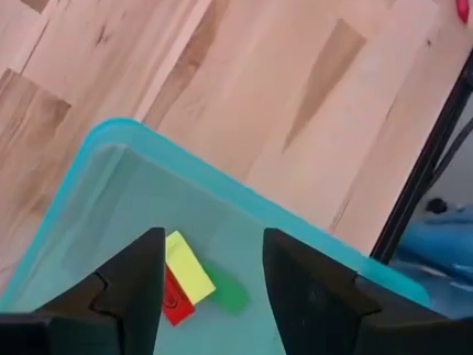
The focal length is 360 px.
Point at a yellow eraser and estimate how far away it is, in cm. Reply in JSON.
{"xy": [180, 259], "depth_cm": 25.0}
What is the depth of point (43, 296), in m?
0.24
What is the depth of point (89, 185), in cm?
24.2
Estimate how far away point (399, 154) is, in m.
0.32
